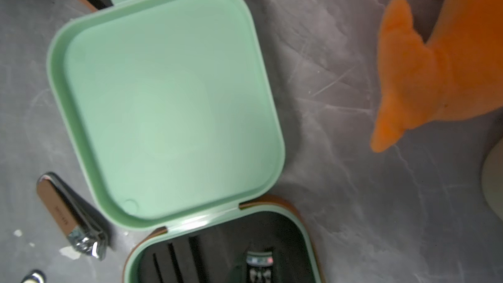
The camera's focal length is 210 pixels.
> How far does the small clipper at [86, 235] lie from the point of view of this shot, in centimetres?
I'd say 12.5 cm.
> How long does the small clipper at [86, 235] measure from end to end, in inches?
Roughly 2.5 in at its longest.
